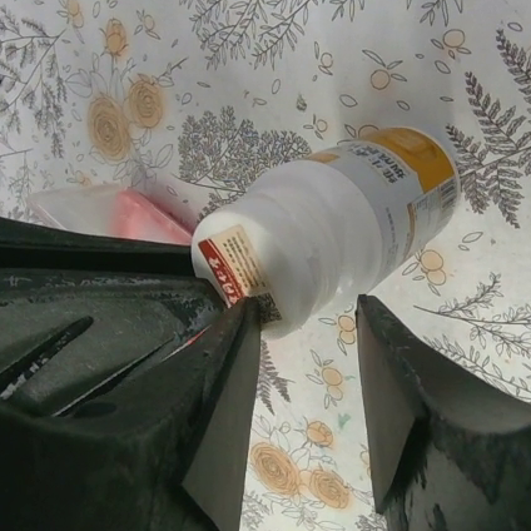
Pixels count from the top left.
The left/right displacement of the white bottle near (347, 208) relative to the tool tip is 1.1 centimeters right.
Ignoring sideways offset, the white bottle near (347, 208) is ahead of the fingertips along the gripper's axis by 2.4 centimeters.
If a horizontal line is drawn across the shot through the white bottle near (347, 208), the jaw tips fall below it.
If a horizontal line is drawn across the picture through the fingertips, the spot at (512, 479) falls below it.
